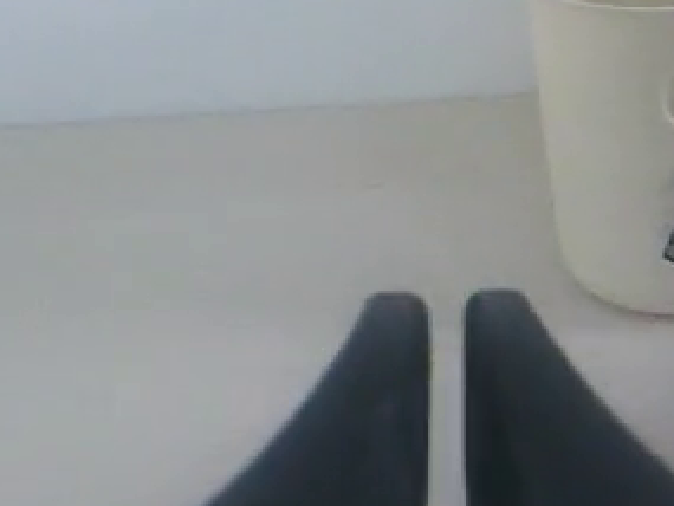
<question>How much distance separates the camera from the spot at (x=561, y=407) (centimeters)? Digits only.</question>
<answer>9.1</answer>
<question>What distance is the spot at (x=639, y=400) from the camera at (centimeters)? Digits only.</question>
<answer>45.2</answer>
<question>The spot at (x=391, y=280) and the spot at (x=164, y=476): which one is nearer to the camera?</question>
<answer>spot at (x=164, y=476)</answer>
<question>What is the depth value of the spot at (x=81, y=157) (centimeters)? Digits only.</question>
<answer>69.4</answer>
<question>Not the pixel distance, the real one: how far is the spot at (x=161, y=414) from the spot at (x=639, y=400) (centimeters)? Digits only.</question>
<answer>18.8</answer>
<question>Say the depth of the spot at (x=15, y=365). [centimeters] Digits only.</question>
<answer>52.6</answer>
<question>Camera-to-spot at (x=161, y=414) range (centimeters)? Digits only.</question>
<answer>48.4</answer>
